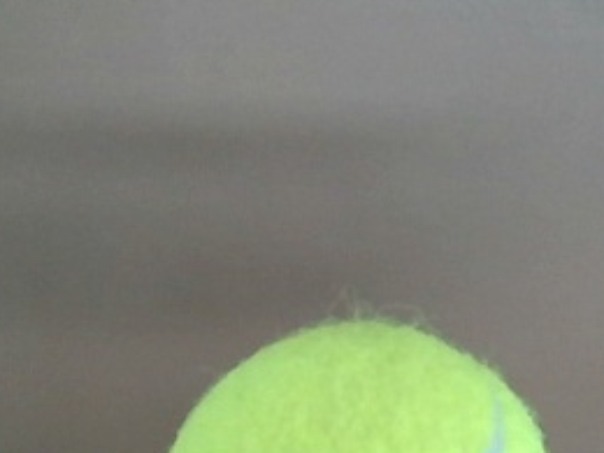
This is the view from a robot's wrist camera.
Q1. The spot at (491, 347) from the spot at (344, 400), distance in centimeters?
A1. about 50.8cm

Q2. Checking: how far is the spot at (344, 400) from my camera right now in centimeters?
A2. about 13.1cm

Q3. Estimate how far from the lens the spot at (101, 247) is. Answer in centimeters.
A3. about 63.6cm

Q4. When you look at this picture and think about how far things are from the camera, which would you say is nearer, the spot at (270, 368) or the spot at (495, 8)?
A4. the spot at (270, 368)

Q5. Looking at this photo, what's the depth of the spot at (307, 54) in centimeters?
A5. about 58.6cm

